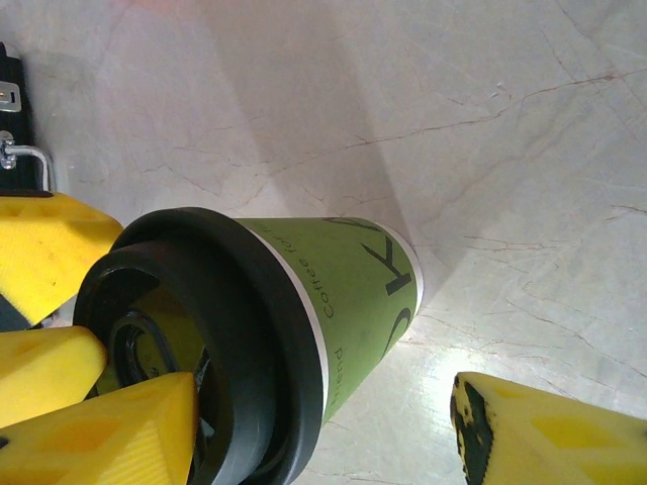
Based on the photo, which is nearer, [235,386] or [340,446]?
[235,386]

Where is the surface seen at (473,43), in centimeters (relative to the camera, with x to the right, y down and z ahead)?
(6.2, -8.1, 15.8)

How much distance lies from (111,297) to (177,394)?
0.04 metres

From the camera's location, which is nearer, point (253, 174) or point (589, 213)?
point (589, 213)

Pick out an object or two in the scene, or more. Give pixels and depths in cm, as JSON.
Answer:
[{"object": "takeout coffee", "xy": [334, 294], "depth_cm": 10.6}, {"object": "pale worktop", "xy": [505, 121], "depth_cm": 15.6}]

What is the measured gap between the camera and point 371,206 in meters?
0.20

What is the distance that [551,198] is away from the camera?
15.1 centimetres

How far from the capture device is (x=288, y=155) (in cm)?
22.2

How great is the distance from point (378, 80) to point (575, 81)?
8.0 cm

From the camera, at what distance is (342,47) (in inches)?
7.59

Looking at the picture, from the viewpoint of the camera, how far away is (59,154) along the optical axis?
0.39 meters

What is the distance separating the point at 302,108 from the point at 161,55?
0.13 metres

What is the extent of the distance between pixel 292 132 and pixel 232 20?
0.261 feet

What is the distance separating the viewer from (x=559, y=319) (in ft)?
0.51

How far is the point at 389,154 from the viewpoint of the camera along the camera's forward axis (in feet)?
0.61

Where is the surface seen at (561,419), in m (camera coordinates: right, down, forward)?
(0.043, 0.031, 0.069)

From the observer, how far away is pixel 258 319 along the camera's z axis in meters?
0.09

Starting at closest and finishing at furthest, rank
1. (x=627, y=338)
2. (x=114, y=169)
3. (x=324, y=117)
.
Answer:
1. (x=627, y=338)
2. (x=324, y=117)
3. (x=114, y=169)
